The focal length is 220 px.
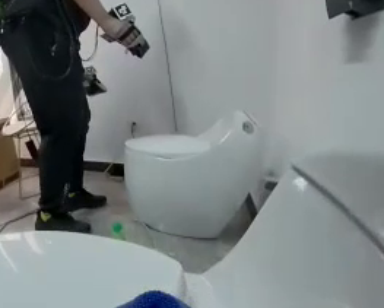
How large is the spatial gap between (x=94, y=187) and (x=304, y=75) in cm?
146.5

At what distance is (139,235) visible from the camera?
1053 mm

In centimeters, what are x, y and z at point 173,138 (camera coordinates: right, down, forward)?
(-9.2, -8.1, 114.2)

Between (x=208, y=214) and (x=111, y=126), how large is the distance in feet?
3.987

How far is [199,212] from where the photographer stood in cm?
103.0

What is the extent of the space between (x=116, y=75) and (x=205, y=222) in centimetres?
135.2

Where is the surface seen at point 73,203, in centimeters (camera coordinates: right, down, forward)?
(-69.7, 26.0, 117.4)

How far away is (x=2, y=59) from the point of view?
182.9 cm

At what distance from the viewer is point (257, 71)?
5.403ft

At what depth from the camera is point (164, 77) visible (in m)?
1.738

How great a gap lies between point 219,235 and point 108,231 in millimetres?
608

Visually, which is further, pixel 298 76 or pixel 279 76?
pixel 279 76

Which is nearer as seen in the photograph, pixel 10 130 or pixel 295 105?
pixel 295 105

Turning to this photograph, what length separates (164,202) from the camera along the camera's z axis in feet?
3.411

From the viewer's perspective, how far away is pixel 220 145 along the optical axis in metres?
0.958

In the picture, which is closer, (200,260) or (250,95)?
(200,260)

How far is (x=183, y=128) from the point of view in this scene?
1.803 m

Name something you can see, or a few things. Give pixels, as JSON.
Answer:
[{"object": "lid", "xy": [0, 301]}]
